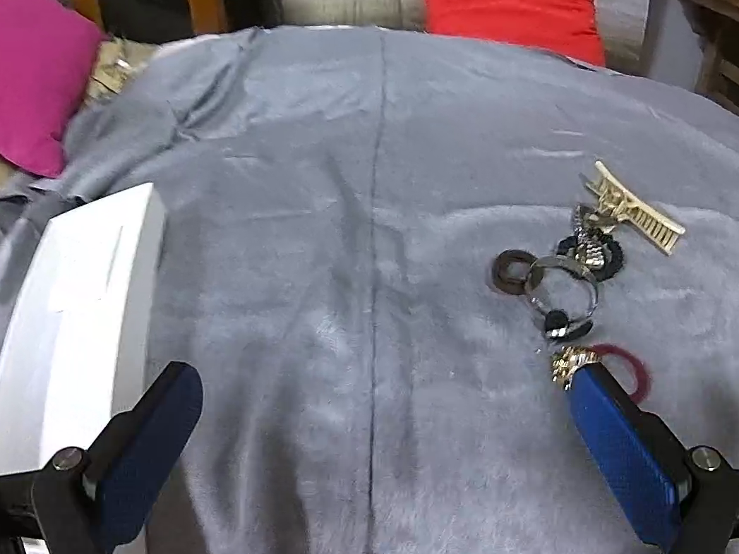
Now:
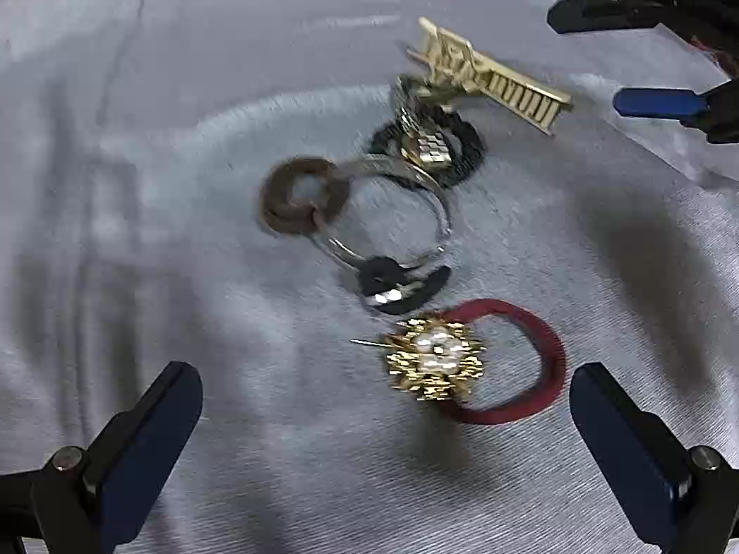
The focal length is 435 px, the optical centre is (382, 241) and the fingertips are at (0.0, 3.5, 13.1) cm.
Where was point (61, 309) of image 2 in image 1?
[361, 307]
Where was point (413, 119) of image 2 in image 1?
[585, 236]
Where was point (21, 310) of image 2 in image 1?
[339, 301]
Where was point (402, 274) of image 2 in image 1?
[568, 323]
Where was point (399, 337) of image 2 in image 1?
[561, 354]
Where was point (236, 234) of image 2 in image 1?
[472, 286]
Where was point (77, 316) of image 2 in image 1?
[372, 313]
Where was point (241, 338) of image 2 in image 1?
[475, 341]
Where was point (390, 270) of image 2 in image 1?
[562, 318]
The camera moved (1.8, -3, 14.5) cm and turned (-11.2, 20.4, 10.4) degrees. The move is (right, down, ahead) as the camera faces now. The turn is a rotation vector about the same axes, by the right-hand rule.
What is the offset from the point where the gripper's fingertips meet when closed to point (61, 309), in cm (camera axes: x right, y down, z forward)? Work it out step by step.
In image 1: (361, 307)
Lens distortion: too large to triangulate
Estimated depth ≈ 15.0 cm
Right of the camera ≈ -14.0 cm
Down from the camera ≈ 2.9 cm
Offset = (right, down, depth) − fingertips = (-14.0, 2.9, 15.0) − (0.0, 3.5, 13.1) = (-14.0, -0.6, 1.9) cm
If I closed now, would that point be between the fingertips? no
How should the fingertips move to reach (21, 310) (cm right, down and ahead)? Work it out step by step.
In image 1: (339, 301)
Lens distortion: too large to triangulate
Estimated depth ≈ 14.0 cm
Right of the camera ≈ -15.8 cm
Down from the camera ≈ 3.0 cm
Offset = (right, down, depth) − fingertips = (-15.8, 3.0, 14.0) − (0.0, 3.5, 13.1) = (-15.8, -0.5, 0.9) cm
If I closed now, would that point be between the fingertips? no
